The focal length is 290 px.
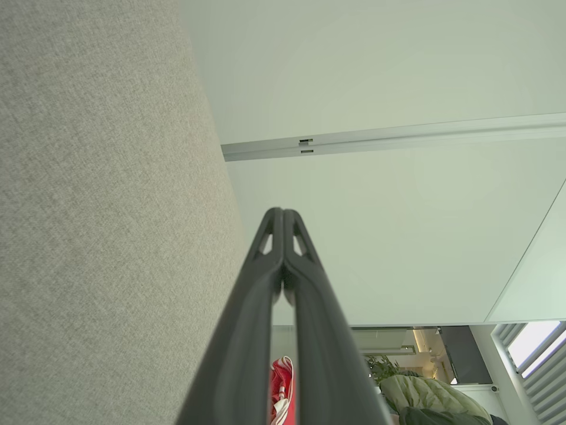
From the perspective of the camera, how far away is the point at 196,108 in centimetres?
32.6

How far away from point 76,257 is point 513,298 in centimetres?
160.7

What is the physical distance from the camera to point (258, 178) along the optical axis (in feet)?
2.79

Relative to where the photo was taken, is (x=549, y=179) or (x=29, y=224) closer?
(x=29, y=224)

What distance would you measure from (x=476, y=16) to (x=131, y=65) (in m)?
0.69

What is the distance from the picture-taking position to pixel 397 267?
3.637 feet

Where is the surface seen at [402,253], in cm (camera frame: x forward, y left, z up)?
(105.4, -43.1, -14.6)

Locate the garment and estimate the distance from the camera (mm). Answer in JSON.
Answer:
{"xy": [281, 386], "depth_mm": 527}

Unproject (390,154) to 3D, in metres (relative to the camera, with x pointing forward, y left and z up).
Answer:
(0.795, -0.295, 0.159)

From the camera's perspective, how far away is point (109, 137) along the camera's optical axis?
18.2 cm

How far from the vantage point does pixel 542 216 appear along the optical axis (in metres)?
0.93

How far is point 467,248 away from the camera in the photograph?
1.03 m

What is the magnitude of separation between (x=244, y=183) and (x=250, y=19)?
42.5 centimetres

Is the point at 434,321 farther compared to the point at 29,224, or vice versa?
the point at 434,321

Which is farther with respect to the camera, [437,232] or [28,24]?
[437,232]

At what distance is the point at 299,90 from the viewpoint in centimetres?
67.4

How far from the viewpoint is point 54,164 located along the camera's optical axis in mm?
144

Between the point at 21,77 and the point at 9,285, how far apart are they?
0.319 ft
